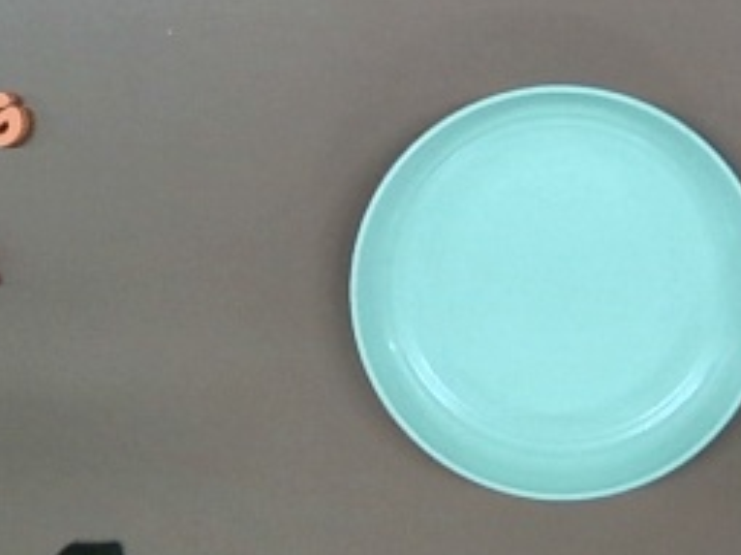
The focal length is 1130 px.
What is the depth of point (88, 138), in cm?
55.3
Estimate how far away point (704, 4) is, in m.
0.535
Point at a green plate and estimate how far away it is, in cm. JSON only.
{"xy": [562, 292], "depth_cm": 54.6}
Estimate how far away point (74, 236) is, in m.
0.559
